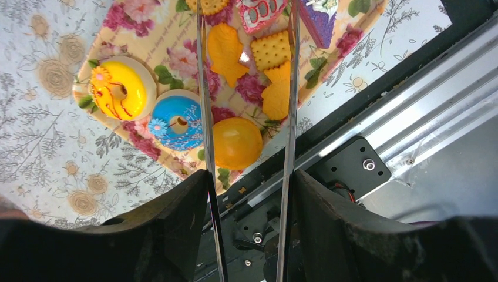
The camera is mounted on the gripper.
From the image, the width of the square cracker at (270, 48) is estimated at 3.8 cm.
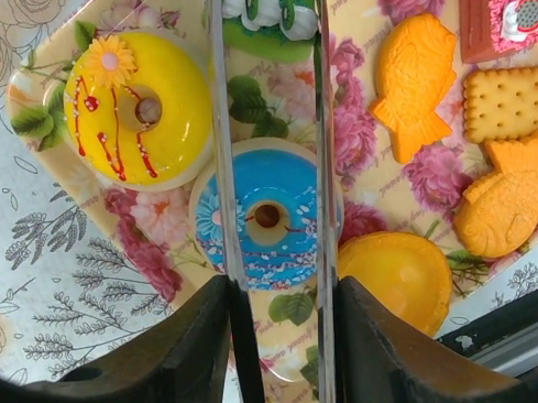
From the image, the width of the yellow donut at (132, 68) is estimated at 5.9 cm.
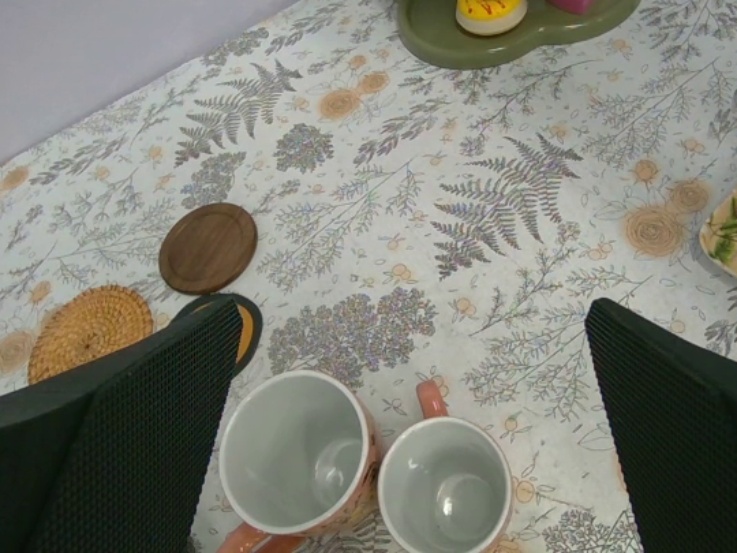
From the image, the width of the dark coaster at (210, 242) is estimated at 8.6 cm.
